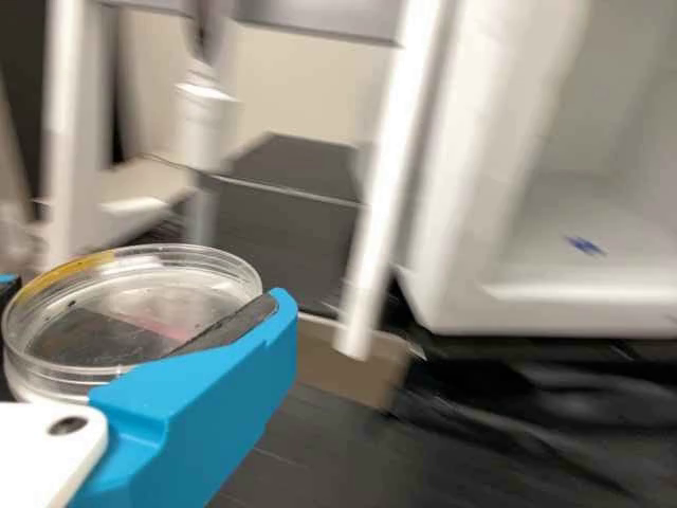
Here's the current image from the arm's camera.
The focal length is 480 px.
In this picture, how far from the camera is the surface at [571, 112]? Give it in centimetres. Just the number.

54.6

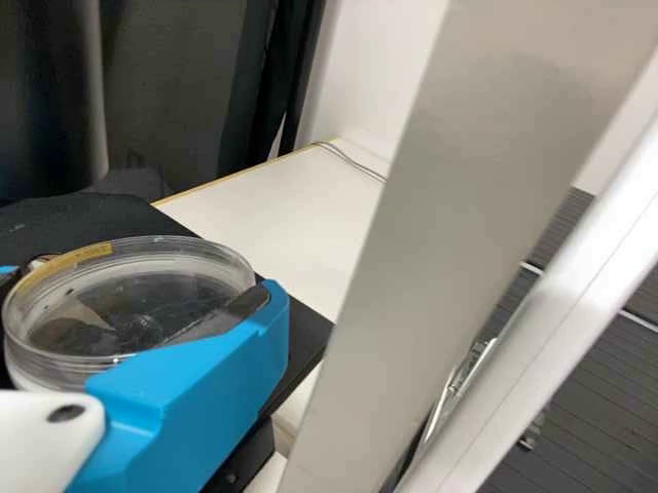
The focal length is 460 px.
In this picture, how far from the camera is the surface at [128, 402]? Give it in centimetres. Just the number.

8.0

